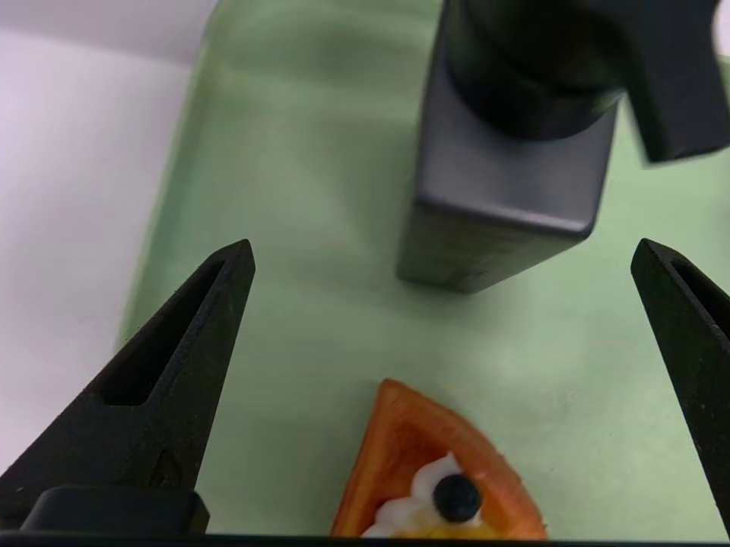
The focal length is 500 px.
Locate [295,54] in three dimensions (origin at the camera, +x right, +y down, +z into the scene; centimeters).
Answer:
(-2.7, -8.7, 19.8)

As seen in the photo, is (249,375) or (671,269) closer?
(671,269)

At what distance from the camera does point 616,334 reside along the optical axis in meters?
0.180

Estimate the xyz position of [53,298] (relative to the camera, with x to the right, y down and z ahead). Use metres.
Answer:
(-0.115, 0.009, 0.190)

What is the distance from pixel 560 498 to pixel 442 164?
14.4 centimetres

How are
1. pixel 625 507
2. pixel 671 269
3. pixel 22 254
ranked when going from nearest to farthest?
pixel 671 269 → pixel 625 507 → pixel 22 254

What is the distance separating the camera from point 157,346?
0.286ft

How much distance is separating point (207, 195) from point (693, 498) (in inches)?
8.36

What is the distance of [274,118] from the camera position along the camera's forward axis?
0.195 meters

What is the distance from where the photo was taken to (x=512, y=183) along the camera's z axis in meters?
0.085

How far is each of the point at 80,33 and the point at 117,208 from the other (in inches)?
2.95

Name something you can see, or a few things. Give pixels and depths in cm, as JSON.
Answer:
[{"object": "wedge", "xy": [433, 471], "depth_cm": 13.8}, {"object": "black pump bottle", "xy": [508, 168], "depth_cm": 8.6}]

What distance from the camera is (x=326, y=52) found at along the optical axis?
0.198 meters

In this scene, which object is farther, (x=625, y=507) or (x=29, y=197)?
(x=29, y=197)

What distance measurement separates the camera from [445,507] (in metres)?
0.130

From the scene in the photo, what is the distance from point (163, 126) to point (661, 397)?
0.712 ft

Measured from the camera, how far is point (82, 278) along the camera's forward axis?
7.50 inches

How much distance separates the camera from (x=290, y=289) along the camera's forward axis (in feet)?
0.609
